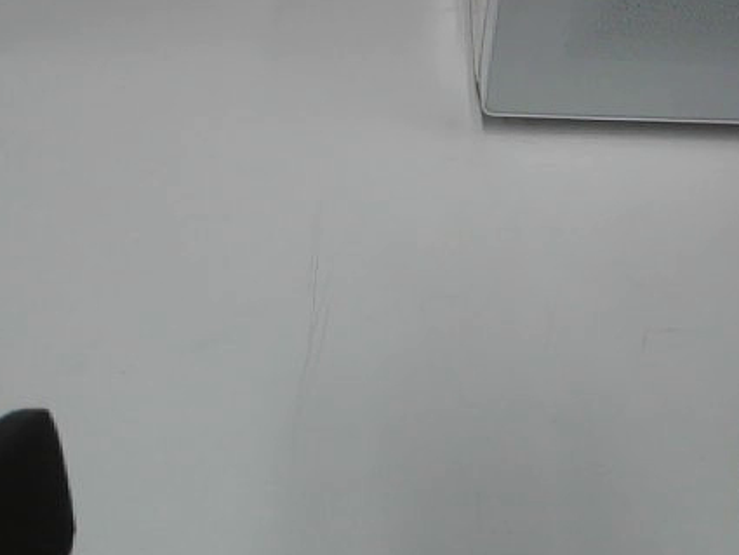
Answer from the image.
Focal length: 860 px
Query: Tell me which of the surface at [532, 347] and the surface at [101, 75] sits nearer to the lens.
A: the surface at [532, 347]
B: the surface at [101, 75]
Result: A
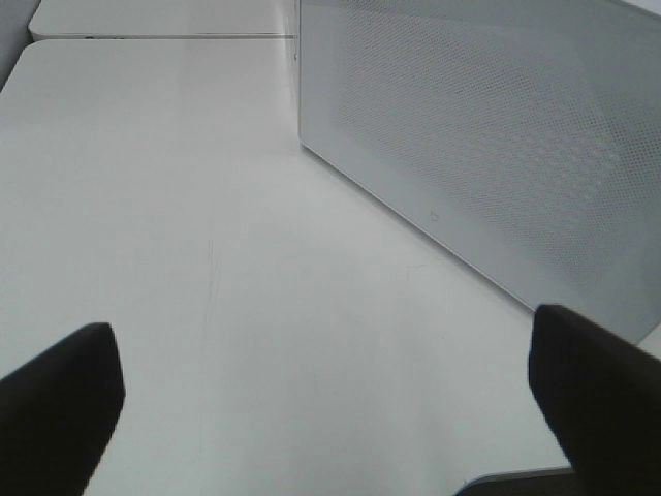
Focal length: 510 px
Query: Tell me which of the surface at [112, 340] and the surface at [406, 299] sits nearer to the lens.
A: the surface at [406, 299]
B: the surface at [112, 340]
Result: B
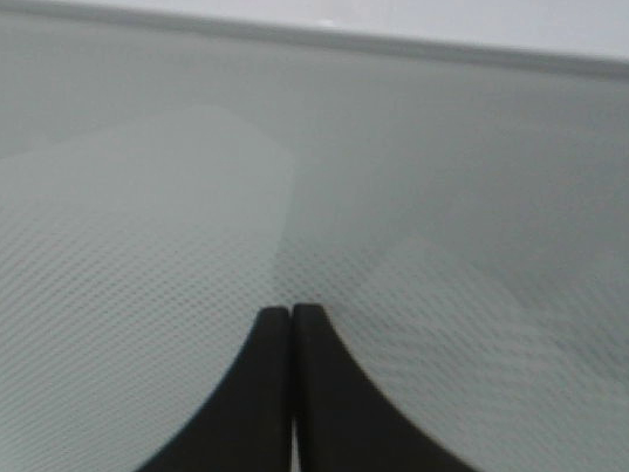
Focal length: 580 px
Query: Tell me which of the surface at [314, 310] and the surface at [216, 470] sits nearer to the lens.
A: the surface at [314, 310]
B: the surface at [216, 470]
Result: B
